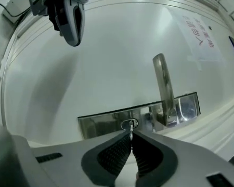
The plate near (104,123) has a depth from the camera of 185 millimeters.
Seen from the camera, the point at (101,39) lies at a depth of 219 millimeters.
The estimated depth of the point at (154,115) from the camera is 166 millimeters.
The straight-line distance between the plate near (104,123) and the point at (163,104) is 139 millimeters.
